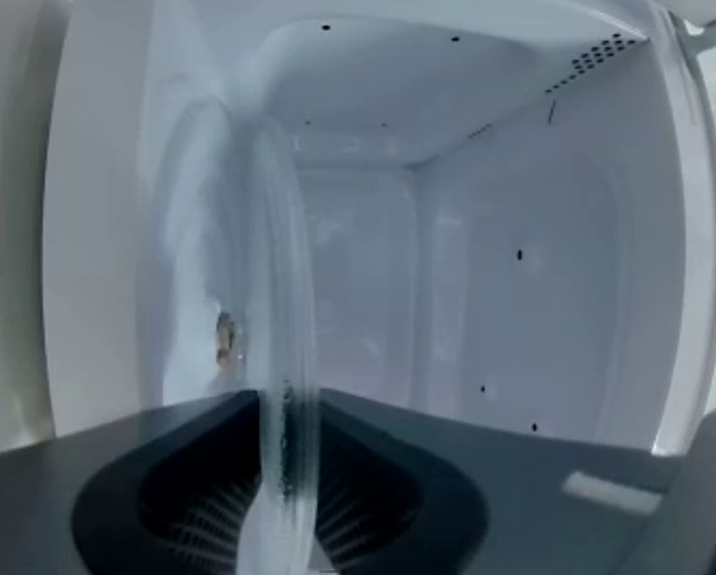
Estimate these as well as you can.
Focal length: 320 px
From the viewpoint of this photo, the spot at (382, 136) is 10.2in away.
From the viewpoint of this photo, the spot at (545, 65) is 4.7in away.
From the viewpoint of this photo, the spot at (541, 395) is 7.9in away.
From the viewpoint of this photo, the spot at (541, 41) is 4.0in away.
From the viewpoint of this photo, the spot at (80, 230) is 2.3in away.
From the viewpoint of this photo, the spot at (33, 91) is 2.2in away.
